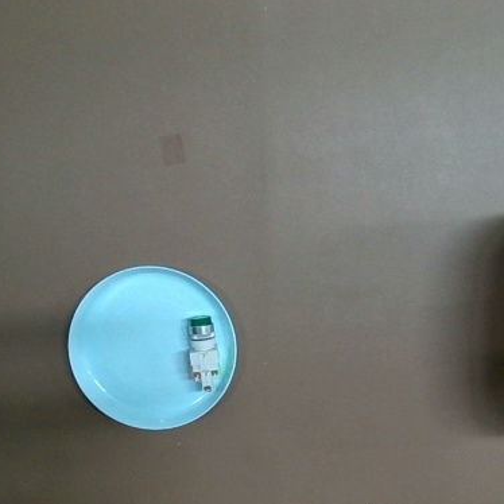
For my lab report, what is the width of the blue plate? No need to be exact. Spell it out.
Answer:
Nineteen centimetres
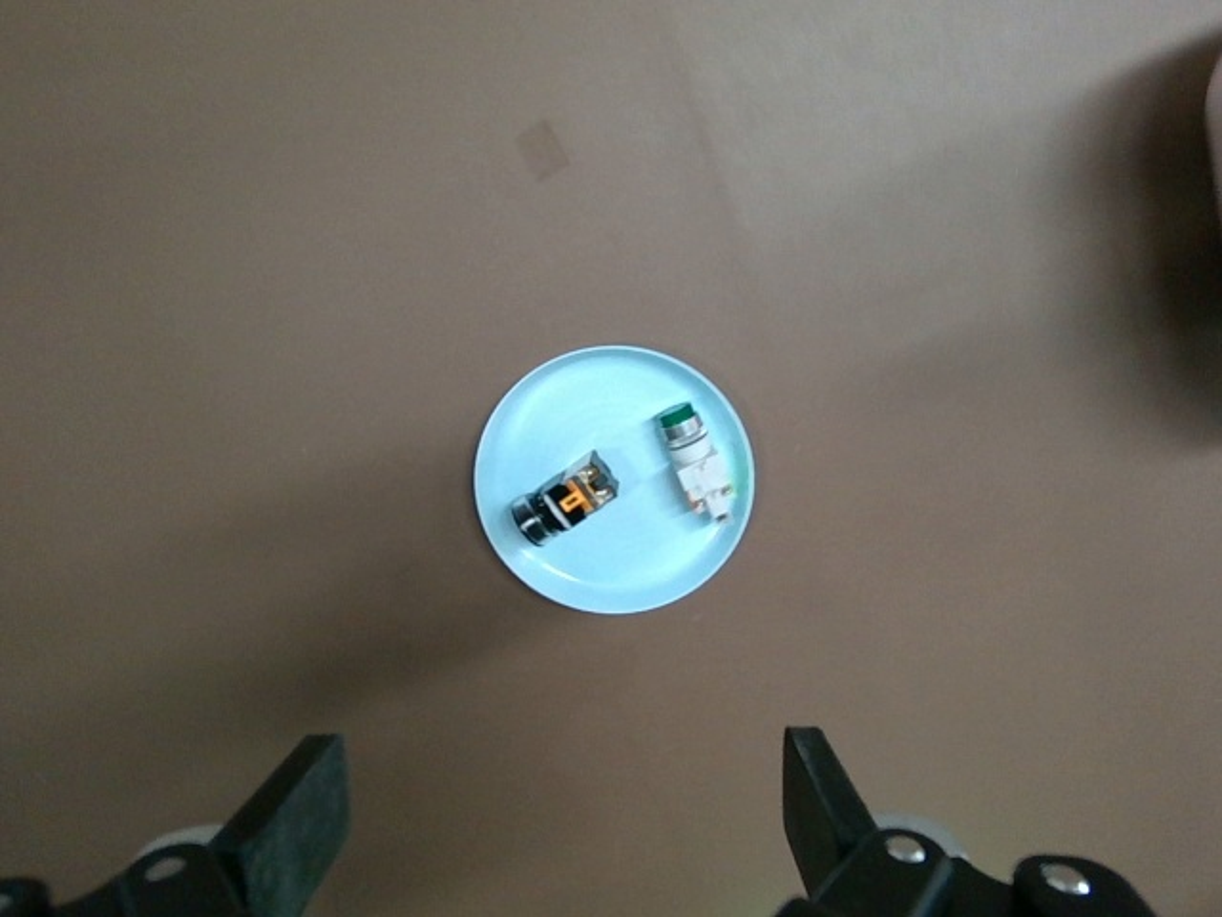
For my lab report, what is the width of the light blue plate? No need to be exact. Spell it out.
Answer:
Nineteen centimetres
